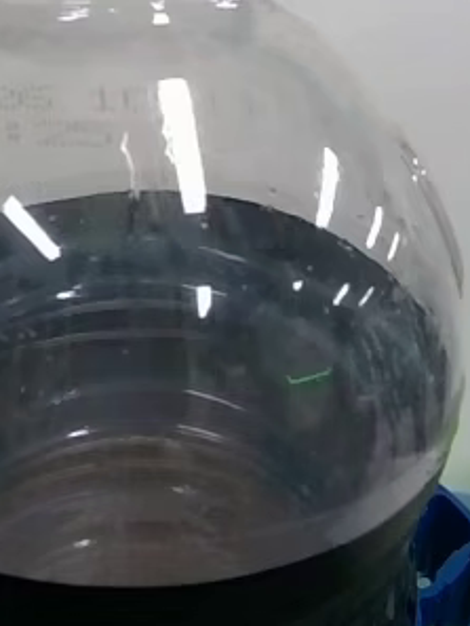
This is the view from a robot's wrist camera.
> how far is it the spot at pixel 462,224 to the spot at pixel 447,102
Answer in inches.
around 2.7 inches
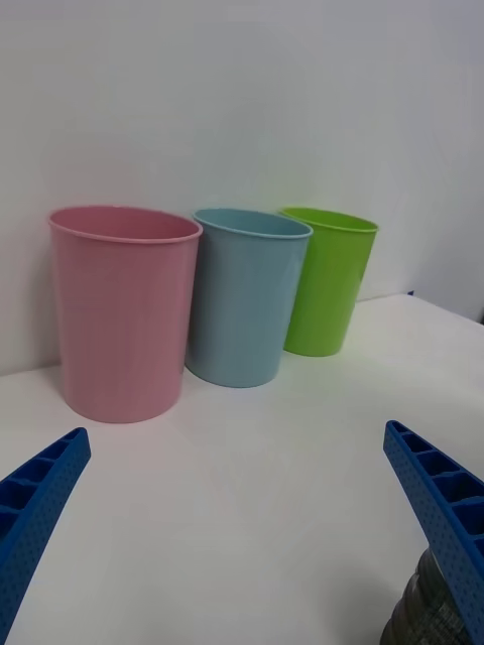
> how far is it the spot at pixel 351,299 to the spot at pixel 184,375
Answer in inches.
around 12.0 inches
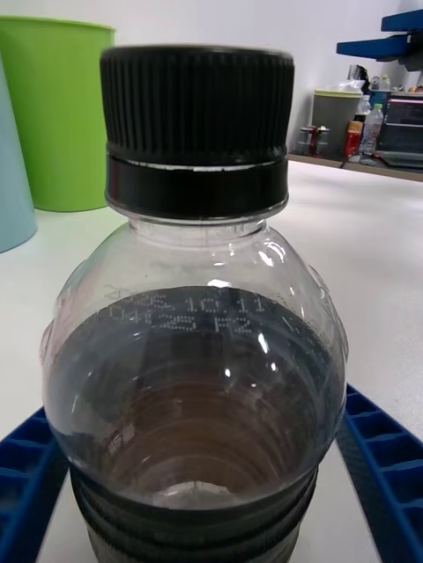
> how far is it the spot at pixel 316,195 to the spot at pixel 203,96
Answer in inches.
around 23.0 inches
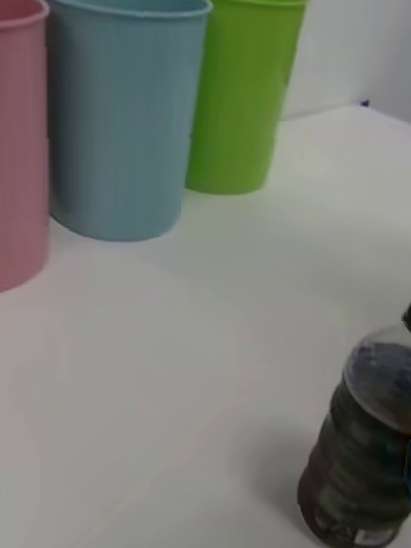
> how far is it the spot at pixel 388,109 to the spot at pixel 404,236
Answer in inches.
around 24.8 inches
